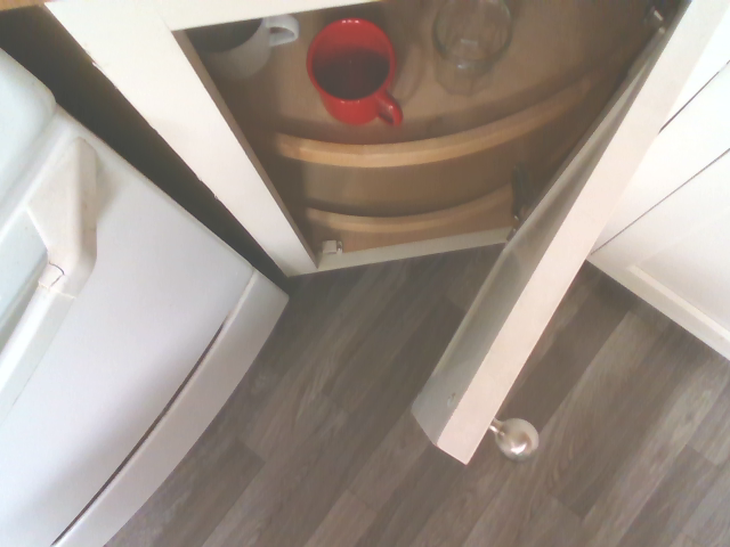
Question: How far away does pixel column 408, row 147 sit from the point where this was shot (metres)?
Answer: 0.723

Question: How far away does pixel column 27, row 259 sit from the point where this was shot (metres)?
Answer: 0.434

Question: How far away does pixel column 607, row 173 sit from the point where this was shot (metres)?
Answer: 0.377

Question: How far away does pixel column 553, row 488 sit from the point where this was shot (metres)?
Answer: 1.101

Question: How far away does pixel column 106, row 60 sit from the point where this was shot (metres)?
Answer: 0.391

